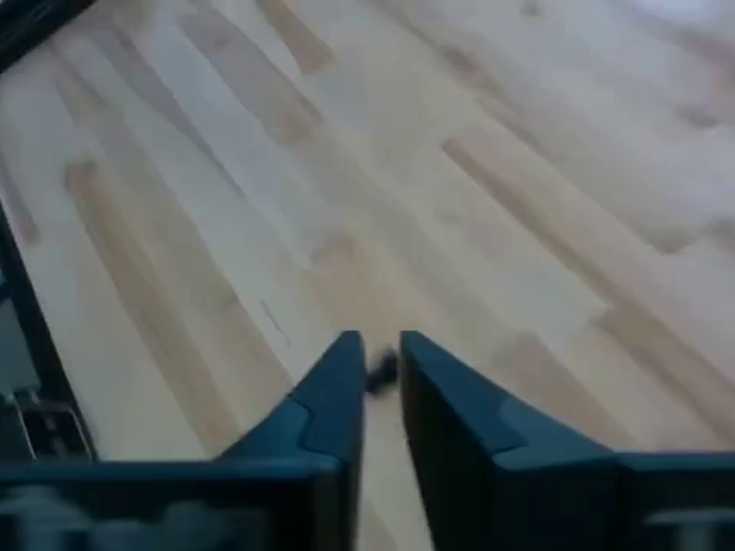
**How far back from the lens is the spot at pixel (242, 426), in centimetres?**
31.7

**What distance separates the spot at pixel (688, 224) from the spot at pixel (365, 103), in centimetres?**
23.2

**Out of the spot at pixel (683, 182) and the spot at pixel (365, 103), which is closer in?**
spot at pixel (683, 182)

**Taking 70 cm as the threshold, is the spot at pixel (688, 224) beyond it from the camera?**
no

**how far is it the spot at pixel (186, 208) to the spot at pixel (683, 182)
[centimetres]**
34.5

